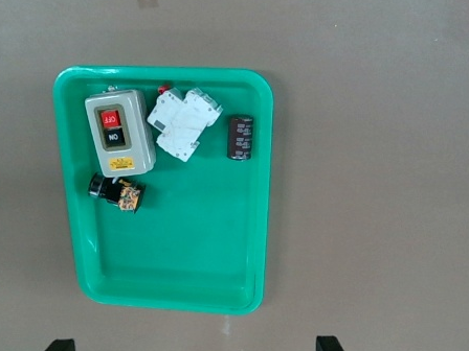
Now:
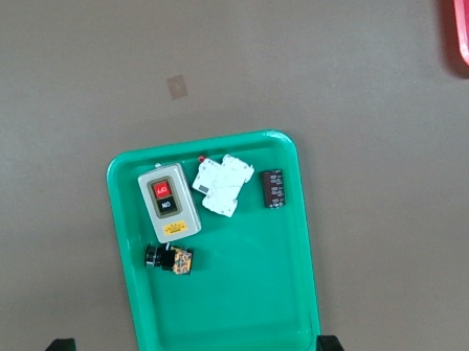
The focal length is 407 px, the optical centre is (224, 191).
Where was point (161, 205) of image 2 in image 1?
[108, 136]
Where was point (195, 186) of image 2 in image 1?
[150, 120]
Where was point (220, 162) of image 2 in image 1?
[182, 98]
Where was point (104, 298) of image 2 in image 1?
[47, 217]
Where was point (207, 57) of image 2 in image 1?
out of view
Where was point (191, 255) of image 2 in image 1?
[139, 192]
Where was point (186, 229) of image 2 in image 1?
[133, 167]
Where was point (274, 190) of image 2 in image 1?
[240, 141]
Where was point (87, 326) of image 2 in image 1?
[28, 241]
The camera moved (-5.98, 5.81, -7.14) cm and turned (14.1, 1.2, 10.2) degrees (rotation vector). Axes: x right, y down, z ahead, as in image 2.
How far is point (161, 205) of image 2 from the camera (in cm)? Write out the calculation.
Same point in image 1: (108, 136)
Lens distortion: small
Without the rotation = (108, 136) rotated by (-14.1, -1.2, -10.2) degrees = (99, 259)
Disparity in x = 99 − 161 = -62 px
Pixels from centre = 99 − 224 = -125 px
Depth = (focal length × move right − pixels from centre × move ahead) ÷ disparity = (407 × (-5.98) − (-125) × (-7.14)) ÷ (-62) = (-2433.86 − 892.5) ÷ (-62) = -3326.36 ÷ (-62) = 53.7 cm
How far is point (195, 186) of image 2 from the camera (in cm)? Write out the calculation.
Same point in image 1: (150, 120)
Lens distortion: small
Without the rotation = (150, 120) rotated by (-14.1, -1.2, -10.2) degrees = (139, 235)
Disparity in x = 139 − 195 = -56 px
Pixels from centre = 139 − 224 = -85 px
Depth = (focal length × move right − pixels from centre × move ahead) ÷ disparity = (407 × (-5.98) − (-85) × (-7.14)) ÷ (-56) = (-2433.86 − 606.9) ÷ (-56) = -3040.76 ÷ (-56) = 54.3 cm
